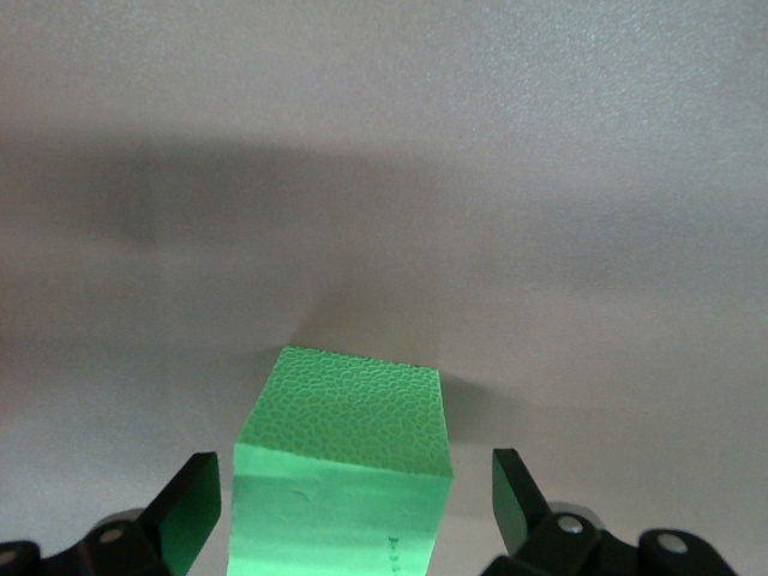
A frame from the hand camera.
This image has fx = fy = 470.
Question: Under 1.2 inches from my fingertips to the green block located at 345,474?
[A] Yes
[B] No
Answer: B

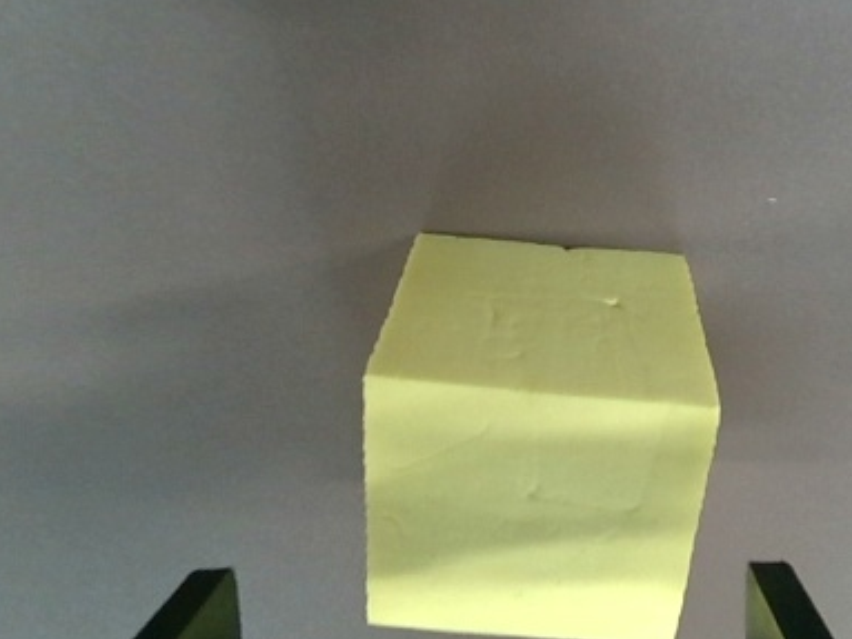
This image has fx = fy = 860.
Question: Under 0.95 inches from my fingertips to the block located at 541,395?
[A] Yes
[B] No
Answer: B

